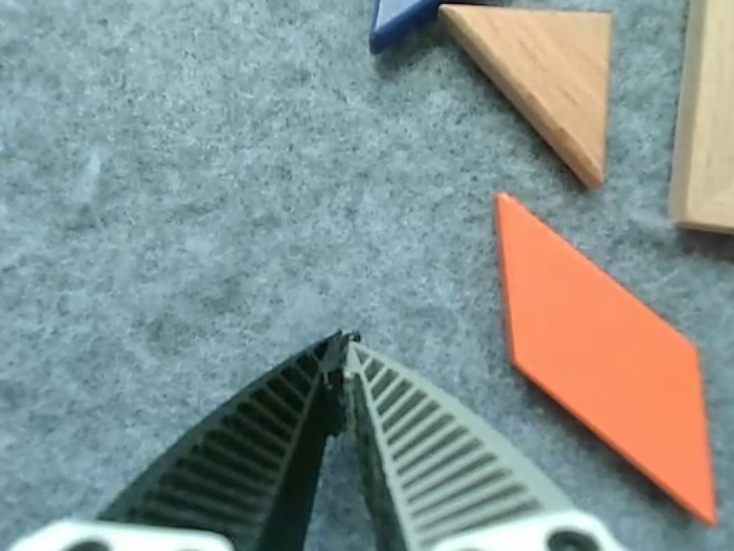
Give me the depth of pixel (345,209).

13.3 centimetres

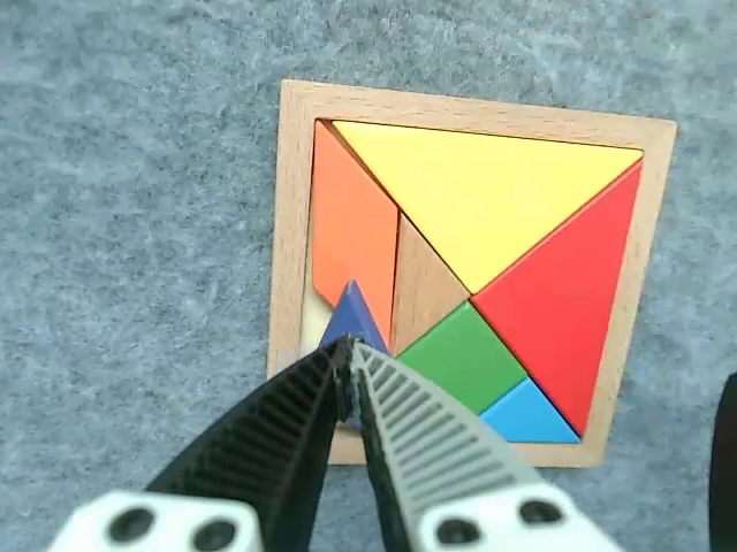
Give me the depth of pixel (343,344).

13.1 centimetres

